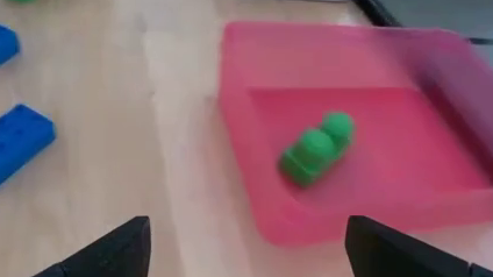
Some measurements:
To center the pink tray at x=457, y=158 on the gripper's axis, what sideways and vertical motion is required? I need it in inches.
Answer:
Right: 8.6 inches; down: 2.3 inches
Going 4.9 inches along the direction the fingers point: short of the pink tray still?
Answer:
Yes
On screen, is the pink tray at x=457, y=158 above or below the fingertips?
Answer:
Above
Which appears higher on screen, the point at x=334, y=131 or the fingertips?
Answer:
The point at x=334, y=131
